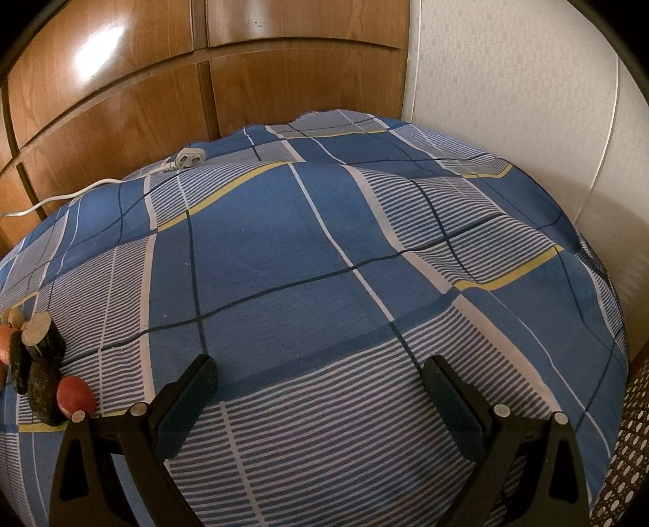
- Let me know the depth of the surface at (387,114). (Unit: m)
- 0.422 m
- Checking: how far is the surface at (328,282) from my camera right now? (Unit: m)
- 0.140 m
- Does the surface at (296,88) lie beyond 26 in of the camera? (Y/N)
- N
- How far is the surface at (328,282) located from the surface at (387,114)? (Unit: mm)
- 469 mm
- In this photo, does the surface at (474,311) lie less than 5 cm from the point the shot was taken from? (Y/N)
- N
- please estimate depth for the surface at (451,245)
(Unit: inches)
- 6.1 in
